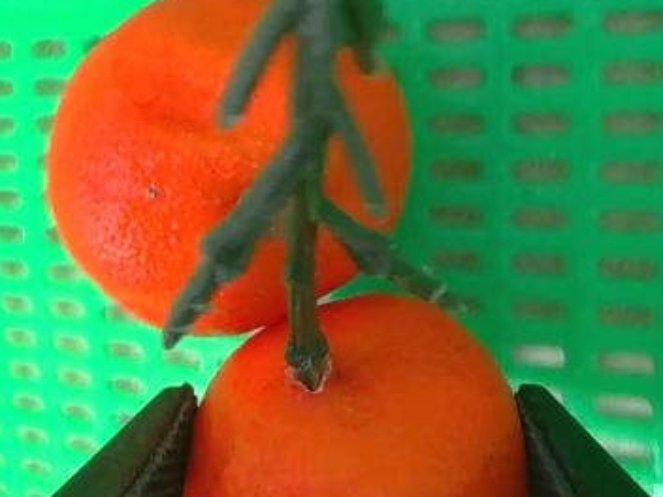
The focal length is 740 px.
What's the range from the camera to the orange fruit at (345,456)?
Somewhere near 8 cm.
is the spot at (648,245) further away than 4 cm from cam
yes
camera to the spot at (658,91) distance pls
It's about 9 cm away.
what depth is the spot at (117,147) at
About 8 cm from the camera.
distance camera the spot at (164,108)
Approximately 8 cm.
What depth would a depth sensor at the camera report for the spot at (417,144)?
About 11 cm from the camera.
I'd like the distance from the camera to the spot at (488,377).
Around 9 cm.
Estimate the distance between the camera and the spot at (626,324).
Somewhere near 10 cm.
